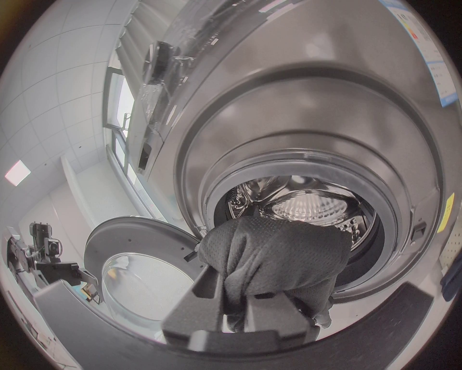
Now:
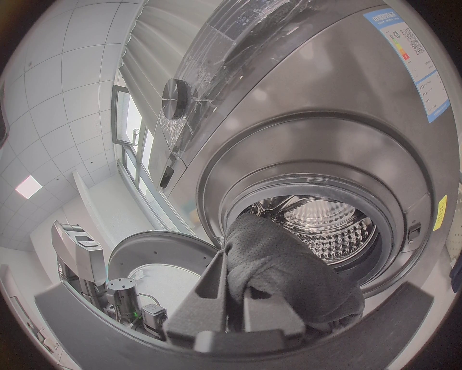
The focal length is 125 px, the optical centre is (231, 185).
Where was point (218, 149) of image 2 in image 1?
[197, 117]
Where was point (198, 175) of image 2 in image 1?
[175, 152]
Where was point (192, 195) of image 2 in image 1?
[170, 177]
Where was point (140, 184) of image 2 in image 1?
[129, 171]
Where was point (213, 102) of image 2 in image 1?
[195, 60]
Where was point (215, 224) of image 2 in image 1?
[195, 211]
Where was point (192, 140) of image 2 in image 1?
[169, 108]
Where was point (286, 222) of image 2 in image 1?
[274, 215]
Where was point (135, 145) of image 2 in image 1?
[125, 130]
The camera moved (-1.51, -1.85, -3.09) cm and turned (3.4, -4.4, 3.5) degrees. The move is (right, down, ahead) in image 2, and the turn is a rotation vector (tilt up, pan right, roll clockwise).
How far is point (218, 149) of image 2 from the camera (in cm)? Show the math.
Match in image 1: (197, 117)
Lens distortion: too large to triangulate
Depth ≈ 16.7 cm
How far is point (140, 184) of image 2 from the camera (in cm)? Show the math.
Match in image 1: (129, 171)
Lens distortion: too large to triangulate
Depth ≈ 290.4 cm
